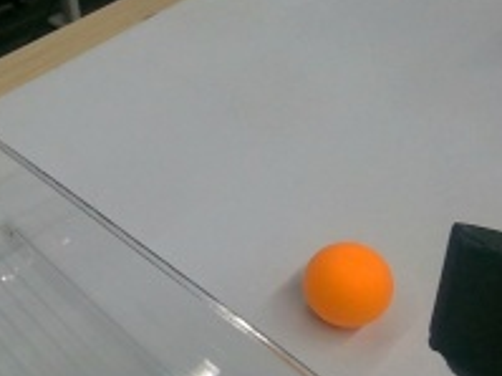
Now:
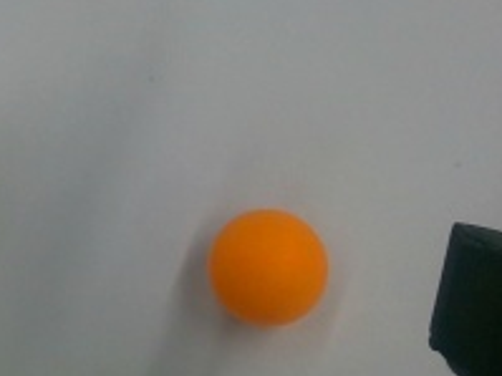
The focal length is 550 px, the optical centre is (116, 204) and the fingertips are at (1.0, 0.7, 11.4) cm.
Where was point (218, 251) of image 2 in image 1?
[310, 267]
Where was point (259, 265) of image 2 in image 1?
[341, 274]
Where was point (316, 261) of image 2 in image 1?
[384, 281]
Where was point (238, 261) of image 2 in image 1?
[323, 274]
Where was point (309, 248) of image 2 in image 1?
[379, 271]
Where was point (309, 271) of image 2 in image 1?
[377, 288]
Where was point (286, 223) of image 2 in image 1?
[363, 252]
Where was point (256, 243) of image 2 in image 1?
[338, 263]
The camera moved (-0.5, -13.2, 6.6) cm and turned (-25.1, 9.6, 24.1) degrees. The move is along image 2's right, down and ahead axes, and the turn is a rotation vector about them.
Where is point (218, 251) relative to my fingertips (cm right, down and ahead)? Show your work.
Same point in image 1: (310, 267)
Lens distortion: small
Without the rotation = (310, 267) rotated by (25.1, -9.6, -24.1) degrees = (180, -42)
Disparity in y = -42 - 251 = -293 px
Pixels from centre = -42 - 204 = -246 px
Depth = (focal length * move down - pixels from centre * move ahead) / disparity = (550 * (-13.2) - (-246) * 6.6) / (-293) = (-7260 - (-1623.6)) / (-293) = -5636.4 / (-293) = 19.2 cm
Right of the camera = (x - centre x) * depth / focal length = (218 - 116) * 19.2 / 550 = 3.6 cm
Down from the camera = (y - centre y) * depth / focal length = (251 - 204) * 19.2 / 550 = 1.6 cm
Offset = (right, down, depth) - fingertips = (3.6, 1.6, 19.2) - (1.0, 0.7, 11.4) = (2.6, 0.9, 7.8) cm
Between the fingers? no
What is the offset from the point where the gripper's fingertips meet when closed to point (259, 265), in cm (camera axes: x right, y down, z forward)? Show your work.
Same point in image 1: (341, 274)
Lens distortion: small
Without the rotation = (341, 274) rotated by (25.1, -9.6, -24.1) degrees = (211, -47)
Disparity in y = -47 - 265 = -312 px
Pixels from centre = -47 - 204 = -251 px
Depth = (focal length * move down - pixels from centre * move ahead) / disparity = (550 * (-13.2) - (-251) * 6.6) / (-312) = (-7260 - (-1656.6)) / (-312) = -5603.4 / (-312) = 18.0 cm
Right of the camera = (x - centre x) * depth / focal length = (259 - 116) * 18.0 / 550 = 4.7 cm
Down from the camera = (y - centre y) * depth / focal length = (265 - 204) * 18.0 / 550 = 2.0 cm
Offset = (right, down, depth) - fingertips = (4.7, 2.0, 18.0) - (1.0, 0.7, 11.4) = (3.7, 1.3, 6.6) cm
Between the fingers? no
